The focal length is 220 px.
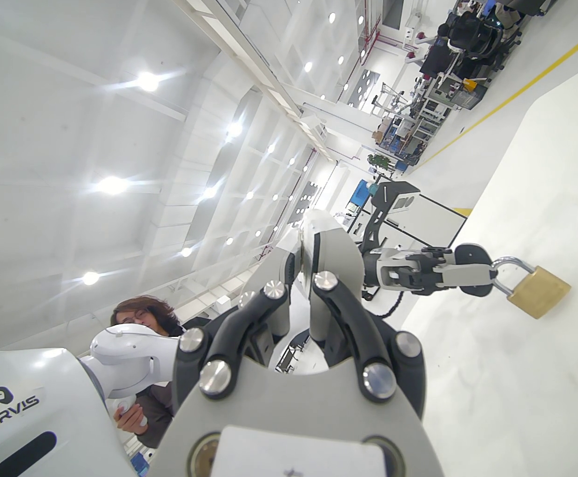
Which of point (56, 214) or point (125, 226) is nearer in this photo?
point (56, 214)

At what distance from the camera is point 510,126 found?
78.53 inches

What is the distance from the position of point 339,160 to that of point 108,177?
5764 millimetres

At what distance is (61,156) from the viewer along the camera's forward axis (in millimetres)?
2485

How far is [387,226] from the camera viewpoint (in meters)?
2.185

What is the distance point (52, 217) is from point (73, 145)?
103.5 cm

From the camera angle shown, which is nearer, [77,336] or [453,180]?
[453,180]

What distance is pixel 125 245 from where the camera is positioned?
153.88 inches

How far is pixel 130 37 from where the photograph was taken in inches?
92.38

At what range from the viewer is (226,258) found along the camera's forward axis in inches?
258.86

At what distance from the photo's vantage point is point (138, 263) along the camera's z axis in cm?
430.4

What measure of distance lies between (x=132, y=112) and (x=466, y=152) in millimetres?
4826

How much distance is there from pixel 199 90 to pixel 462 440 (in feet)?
15.035

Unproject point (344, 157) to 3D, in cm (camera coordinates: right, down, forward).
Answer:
(173.5, -248.1, 658.6)

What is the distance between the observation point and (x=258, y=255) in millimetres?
7917

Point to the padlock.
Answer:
[539,290]

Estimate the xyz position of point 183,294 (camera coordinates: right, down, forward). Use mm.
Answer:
(-2766, 1477, 5837)

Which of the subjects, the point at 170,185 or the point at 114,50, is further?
the point at 170,185
